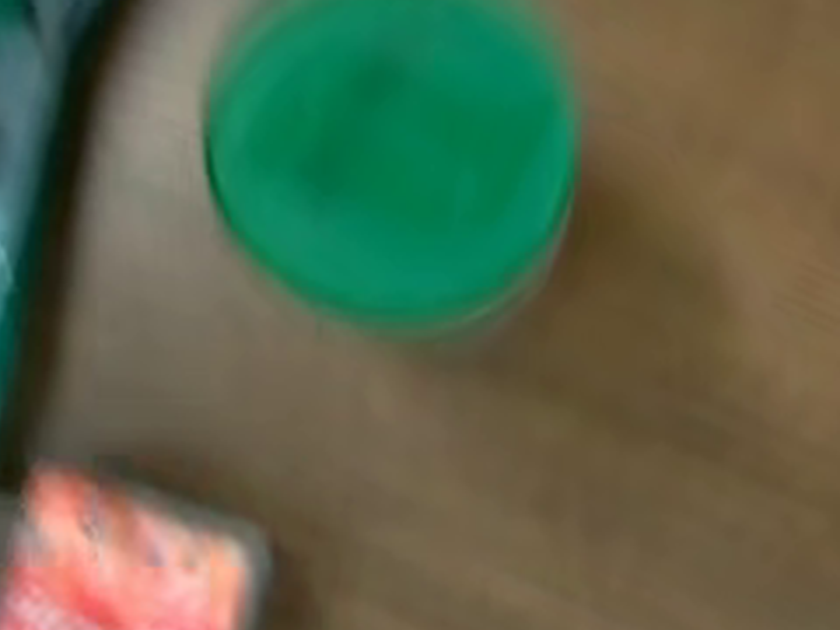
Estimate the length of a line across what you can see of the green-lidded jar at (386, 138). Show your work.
Real size ~ 6.4 cm
Edge pixels: (204, 138), (579, 138)
Apparent size = 579 - 204 = 375 px
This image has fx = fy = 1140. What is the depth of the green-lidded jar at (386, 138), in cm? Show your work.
Depth = focal length * real size / apparent size = 1140 * 6.4 / 375 = 19.5 cm
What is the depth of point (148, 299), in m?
0.28
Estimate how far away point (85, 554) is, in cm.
25.2
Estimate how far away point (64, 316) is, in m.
0.28
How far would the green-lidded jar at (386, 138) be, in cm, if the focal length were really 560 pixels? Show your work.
Depth = focal length * real size / apparent size = 560 * 6.4 / 375 = 9.6 cm
